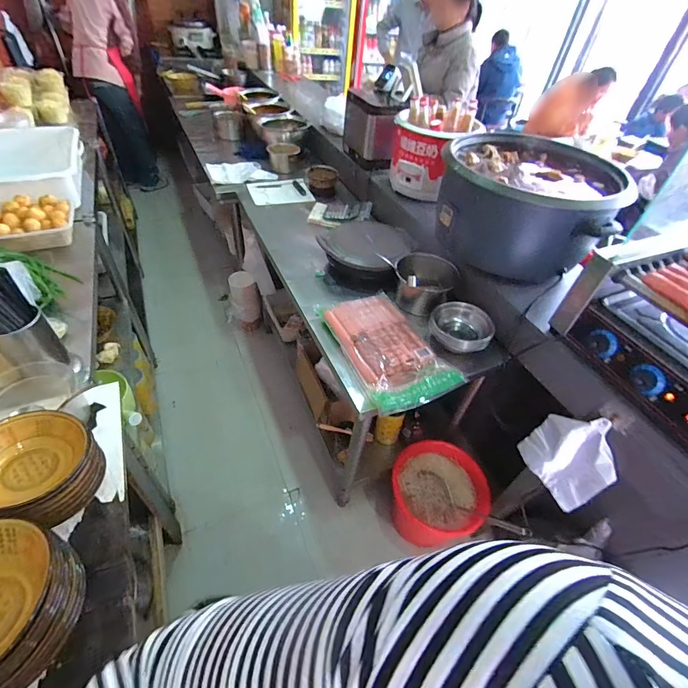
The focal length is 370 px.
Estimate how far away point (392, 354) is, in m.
0.95
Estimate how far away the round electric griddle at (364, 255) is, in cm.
122.0
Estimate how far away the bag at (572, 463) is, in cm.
89.1
